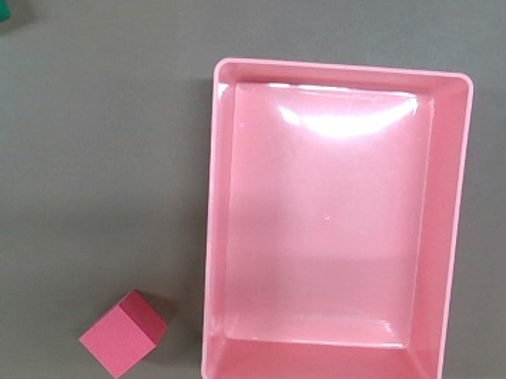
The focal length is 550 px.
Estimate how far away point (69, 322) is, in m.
0.647
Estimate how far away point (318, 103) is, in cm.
60.4
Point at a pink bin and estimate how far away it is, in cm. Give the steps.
Pixel: (451, 218)
Edge pixels: (207, 221), (456, 238)
Apparent size = √((456 − 207)² + (238 − 221)²) = 250 px
Actual size ≈ 24.4 cm
Depth = focal length × actual size / apparent size = 550 × 24.4 / 250 = 53.7 cm
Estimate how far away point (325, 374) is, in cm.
58.8
